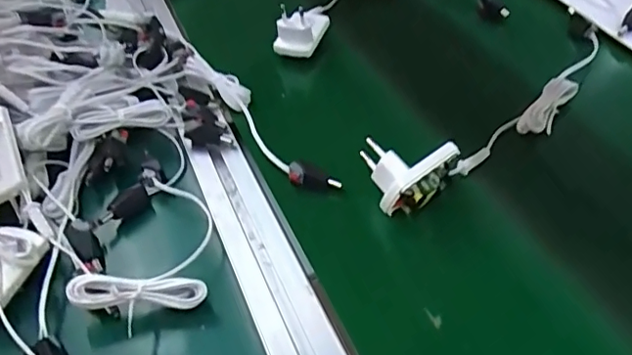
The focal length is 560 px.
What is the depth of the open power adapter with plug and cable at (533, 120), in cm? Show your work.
Endpoints: (370, 179), (599, 49)
Real size ≈ 20.9 cm
Size in the image = √((599 − 370)² + (179 − 49)²) = 263 px
Depth = focal length × real size ÷ size in the image = 560 × 20.9 ÷ 263 = 44.5 cm
